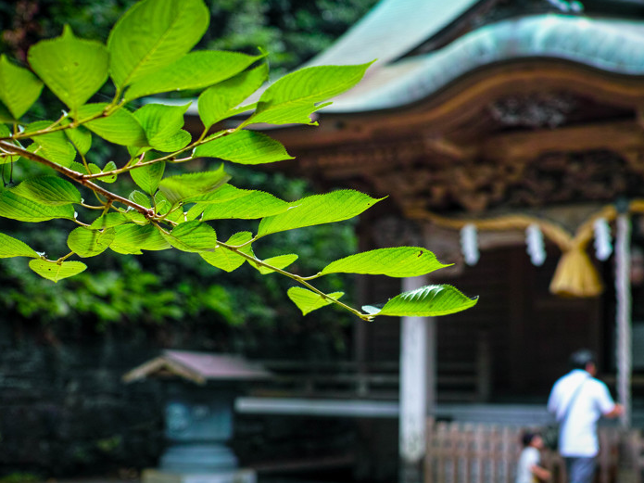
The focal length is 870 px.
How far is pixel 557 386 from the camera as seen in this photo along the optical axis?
23.6ft

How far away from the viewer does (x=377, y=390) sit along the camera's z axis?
11.4 m

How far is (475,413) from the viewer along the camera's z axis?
966cm

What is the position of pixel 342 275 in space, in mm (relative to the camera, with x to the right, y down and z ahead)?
(361, 602, 15291)

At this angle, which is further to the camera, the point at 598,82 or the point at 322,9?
the point at 322,9

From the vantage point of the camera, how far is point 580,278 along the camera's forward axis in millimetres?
7983

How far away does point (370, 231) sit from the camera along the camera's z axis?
407 inches

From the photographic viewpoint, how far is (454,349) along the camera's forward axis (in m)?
11.6

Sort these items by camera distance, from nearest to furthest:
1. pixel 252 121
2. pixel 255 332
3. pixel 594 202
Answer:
1. pixel 252 121
2. pixel 594 202
3. pixel 255 332

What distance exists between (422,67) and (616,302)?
15.3 feet

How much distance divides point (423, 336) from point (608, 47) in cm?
335

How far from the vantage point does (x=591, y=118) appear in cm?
773

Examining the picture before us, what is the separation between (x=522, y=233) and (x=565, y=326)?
2981mm

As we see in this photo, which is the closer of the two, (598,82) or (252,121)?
(252,121)

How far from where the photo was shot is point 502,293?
11487mm

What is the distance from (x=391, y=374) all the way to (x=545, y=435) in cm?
391

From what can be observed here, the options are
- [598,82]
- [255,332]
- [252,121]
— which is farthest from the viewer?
[255,332]

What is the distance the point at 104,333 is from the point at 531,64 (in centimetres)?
632

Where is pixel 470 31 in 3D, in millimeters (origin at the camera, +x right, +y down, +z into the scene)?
(1532, -2174, 8926)

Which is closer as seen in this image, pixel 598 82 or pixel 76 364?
pixel 598 82

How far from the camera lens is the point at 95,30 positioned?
11.4 metres

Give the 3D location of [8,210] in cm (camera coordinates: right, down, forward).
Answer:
(-28, -3, 79)

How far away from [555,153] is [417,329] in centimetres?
220
